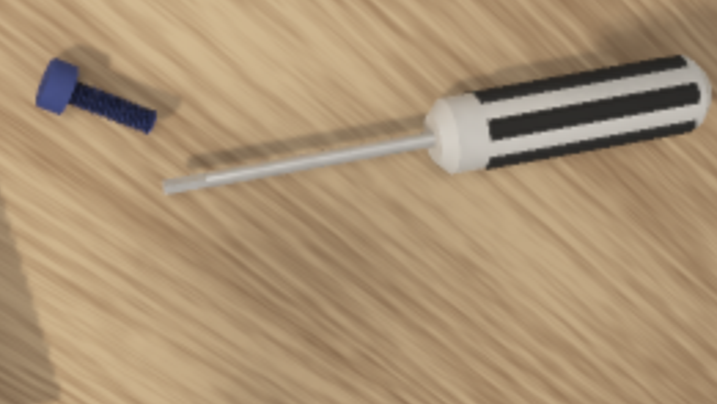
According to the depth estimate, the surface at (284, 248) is 264 millimetres from the camera.
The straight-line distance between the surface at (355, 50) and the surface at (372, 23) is 7 millimetres.
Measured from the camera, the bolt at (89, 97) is 225 millimetres away.
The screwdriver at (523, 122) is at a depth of 246 millimetres.
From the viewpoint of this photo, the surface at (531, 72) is 262 millimetres away.
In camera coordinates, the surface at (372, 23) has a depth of 245 millimetres.
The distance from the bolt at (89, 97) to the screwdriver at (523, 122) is 96 millimetres.
